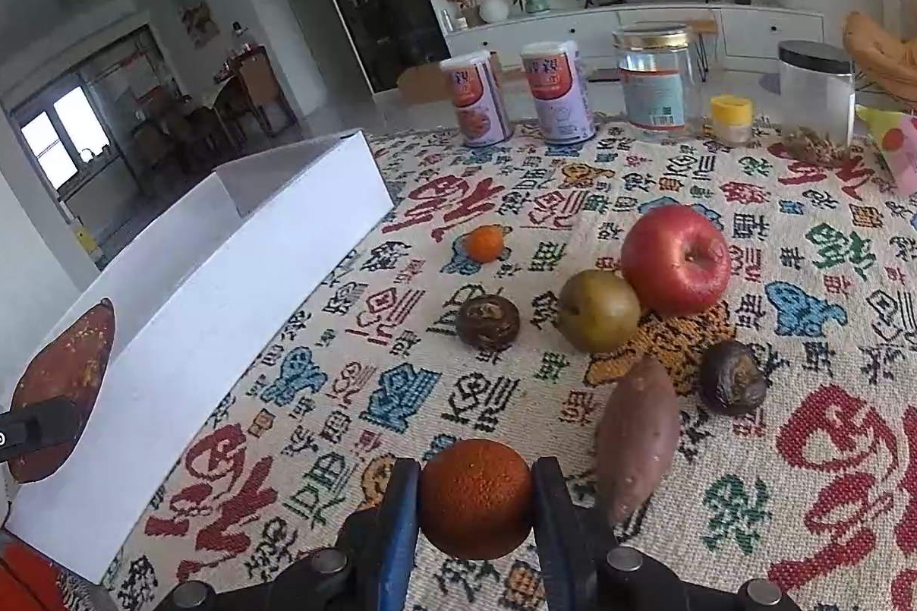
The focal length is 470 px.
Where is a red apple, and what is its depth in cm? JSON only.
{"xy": [676, 259], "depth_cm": 23.8}
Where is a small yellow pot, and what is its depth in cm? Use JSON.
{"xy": [731, 118], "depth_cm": 38.2}
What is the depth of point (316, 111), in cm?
385.5
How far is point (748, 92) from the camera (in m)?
1.695
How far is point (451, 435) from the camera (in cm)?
26.3
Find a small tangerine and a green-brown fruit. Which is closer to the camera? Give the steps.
Small tangerine: pixel (483, 244), depth ≈ 36.0 cm
Green-brown fruit: pixel (598, 310), depth ≈ 24.6 cm
Comparison: 24.6 < 36.0
Closer to the camera: green-brown fruit
